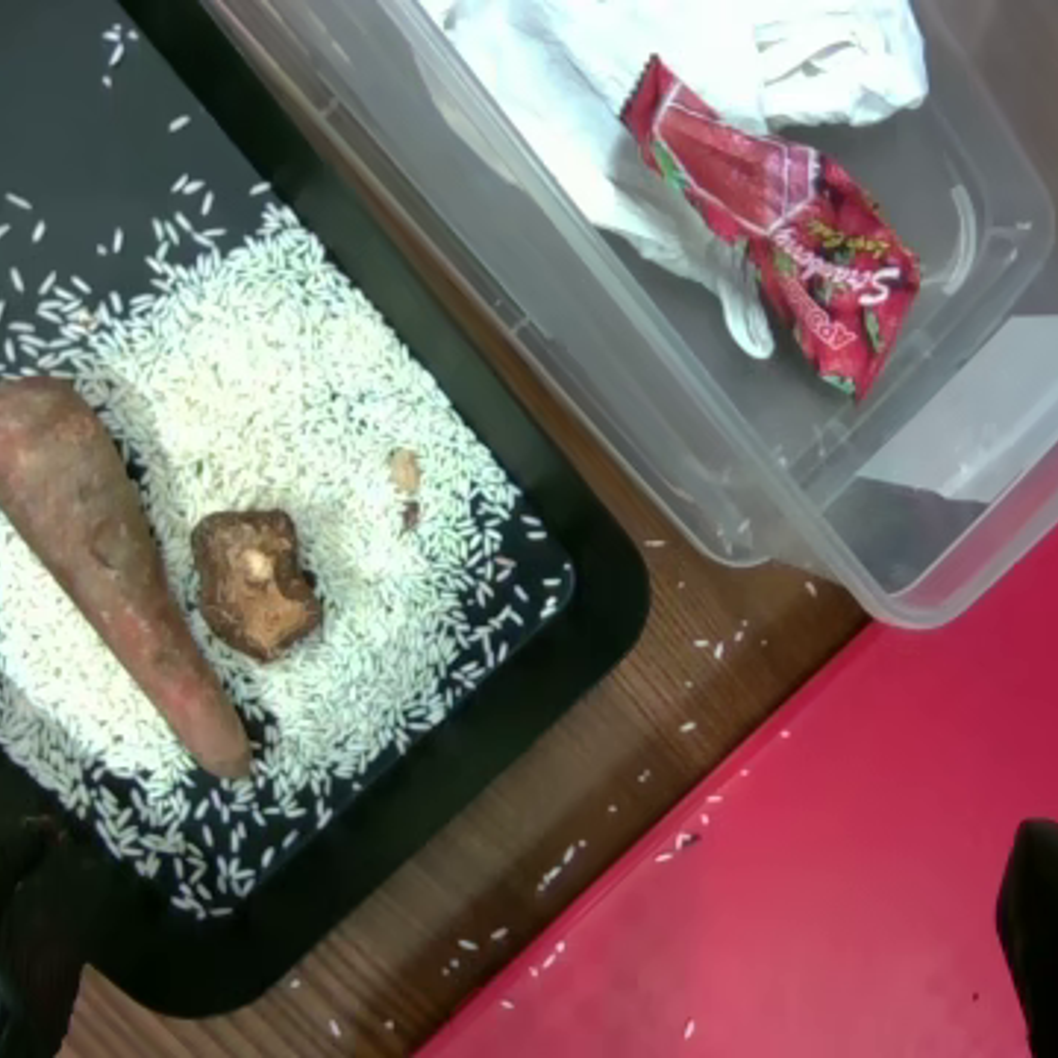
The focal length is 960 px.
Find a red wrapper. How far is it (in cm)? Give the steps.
Pixel: (783, 204)
Edges: (739, 242), (836, 162)
Span in the image = sqrt((836 - 739)^2 + (242 - 162)^2) = 126 px
True span ≈ 3.8 cm
Depth = focal length * true span / span in the image = 960 * 3.8 / 126 = 29.0 cm
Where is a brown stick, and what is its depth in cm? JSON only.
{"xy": [45, 454], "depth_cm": 24.1}
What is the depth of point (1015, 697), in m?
0.379
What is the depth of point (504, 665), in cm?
31.5
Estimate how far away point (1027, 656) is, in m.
0.378
